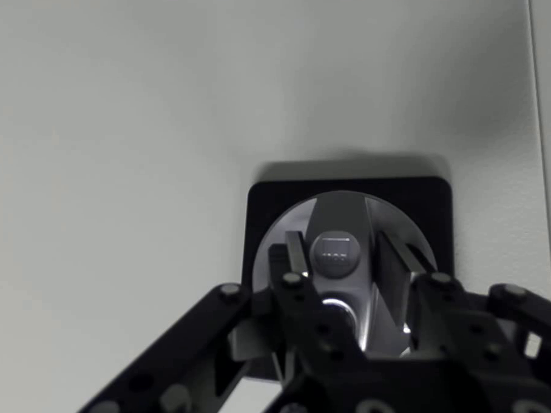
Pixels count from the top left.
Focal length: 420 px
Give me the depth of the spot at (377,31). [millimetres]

198 millimetres

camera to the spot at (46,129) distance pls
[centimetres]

24.4 centimetres

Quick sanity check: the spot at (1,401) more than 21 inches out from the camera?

no

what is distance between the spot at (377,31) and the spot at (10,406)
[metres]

0.271 metres

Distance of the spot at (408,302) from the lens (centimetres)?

12.8 centimetres

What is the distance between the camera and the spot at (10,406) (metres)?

0.220 metres

